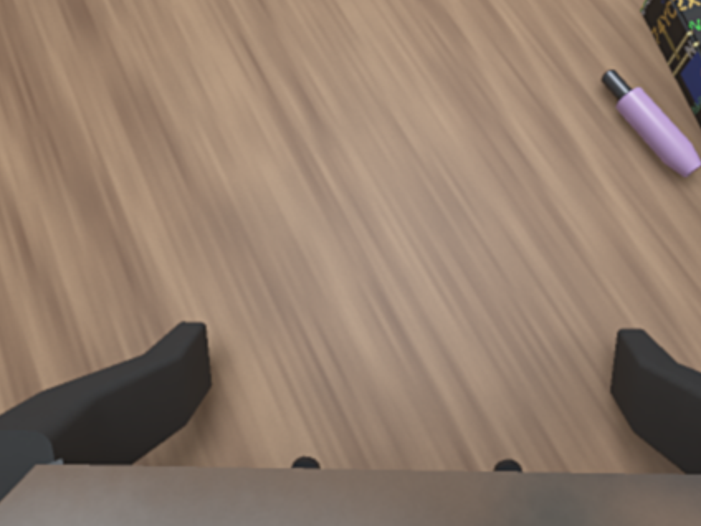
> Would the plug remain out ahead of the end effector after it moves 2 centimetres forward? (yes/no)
Yes
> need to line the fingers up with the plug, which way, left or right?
right
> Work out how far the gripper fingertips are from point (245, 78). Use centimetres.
11.1
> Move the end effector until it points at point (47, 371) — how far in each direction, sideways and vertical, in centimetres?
10.3 to the left, then 0.8 down
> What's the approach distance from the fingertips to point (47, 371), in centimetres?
0.7
